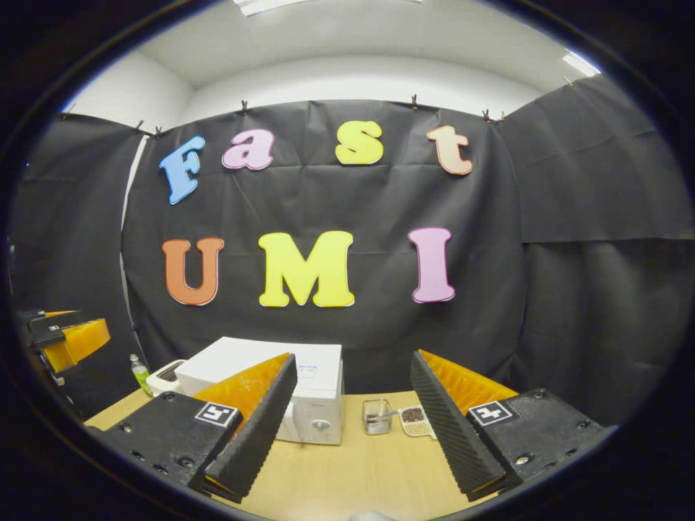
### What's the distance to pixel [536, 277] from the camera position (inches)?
27.0 inches.

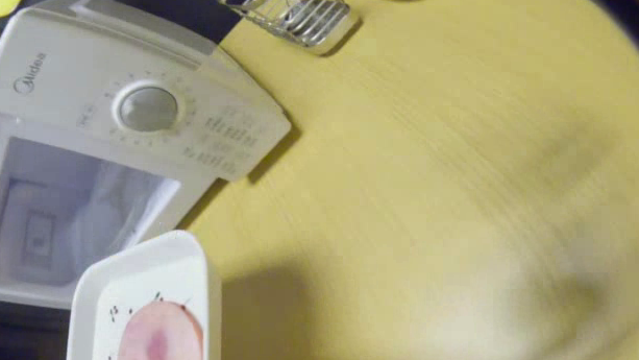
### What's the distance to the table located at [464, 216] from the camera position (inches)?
7.8 inches.

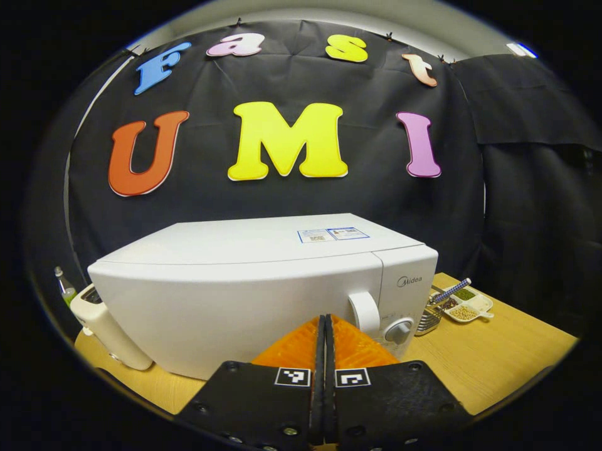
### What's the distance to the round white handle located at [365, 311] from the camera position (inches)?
5.6 inches.

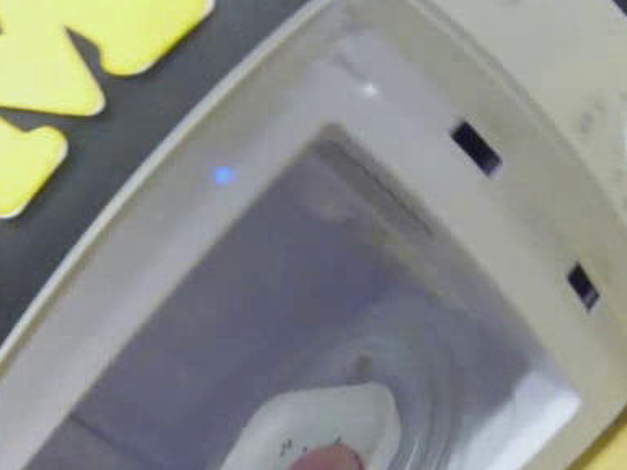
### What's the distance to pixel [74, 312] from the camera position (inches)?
5.6 inches.

